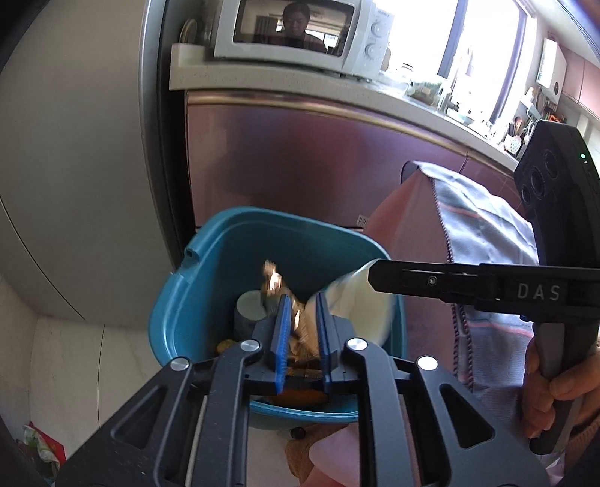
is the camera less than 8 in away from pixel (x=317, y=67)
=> no
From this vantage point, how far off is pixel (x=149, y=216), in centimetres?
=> 34.8 cm
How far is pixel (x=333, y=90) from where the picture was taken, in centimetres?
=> 34.5 cm
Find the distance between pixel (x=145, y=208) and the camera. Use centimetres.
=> 33.3 cm
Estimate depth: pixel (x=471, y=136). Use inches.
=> 17.9 in
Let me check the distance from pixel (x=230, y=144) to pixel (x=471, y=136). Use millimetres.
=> 607 mm
